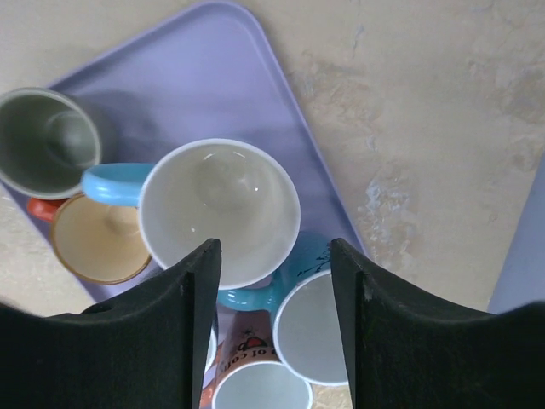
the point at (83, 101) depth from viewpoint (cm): 20.8
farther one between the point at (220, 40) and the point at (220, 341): point at (220, 341)
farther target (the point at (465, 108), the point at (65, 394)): point at (465, 108)
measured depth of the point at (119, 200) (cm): 17.1
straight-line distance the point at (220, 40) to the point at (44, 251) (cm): 21.9
